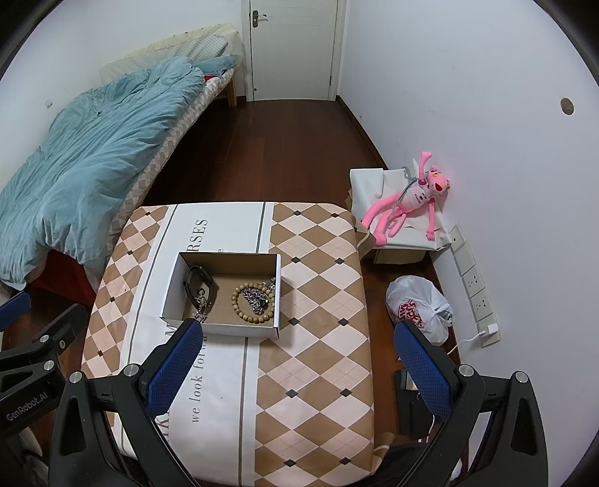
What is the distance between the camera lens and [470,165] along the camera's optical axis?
1.867 feet

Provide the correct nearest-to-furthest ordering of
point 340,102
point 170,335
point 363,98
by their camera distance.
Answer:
point 170,335 → point 363,98 → point 340,102

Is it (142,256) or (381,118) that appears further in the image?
(381,118)

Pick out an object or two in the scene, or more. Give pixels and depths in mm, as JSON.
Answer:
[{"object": "pink plush toy", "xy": [408, 200], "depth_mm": 810}]

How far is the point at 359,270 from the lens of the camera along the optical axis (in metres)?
0.431

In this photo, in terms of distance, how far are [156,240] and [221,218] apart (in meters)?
0.163

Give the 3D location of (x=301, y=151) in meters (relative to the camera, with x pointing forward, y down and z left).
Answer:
(1.426, -0.682, -0.028)

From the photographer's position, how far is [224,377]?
31.5 centimetres

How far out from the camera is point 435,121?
2.293 ft

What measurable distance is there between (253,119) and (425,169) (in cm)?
151.3

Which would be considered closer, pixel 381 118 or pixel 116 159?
pixel 116 159

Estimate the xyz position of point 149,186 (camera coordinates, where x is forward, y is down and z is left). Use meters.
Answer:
(0.656, -0.236, 0.510)

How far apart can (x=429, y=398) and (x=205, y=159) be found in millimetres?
1617

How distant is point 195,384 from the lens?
30.2 cm

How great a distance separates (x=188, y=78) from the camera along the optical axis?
0.928 meters

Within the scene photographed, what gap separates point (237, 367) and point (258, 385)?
0.044 metres

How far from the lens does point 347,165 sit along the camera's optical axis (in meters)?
1.364

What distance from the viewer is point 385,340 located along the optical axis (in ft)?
2.529
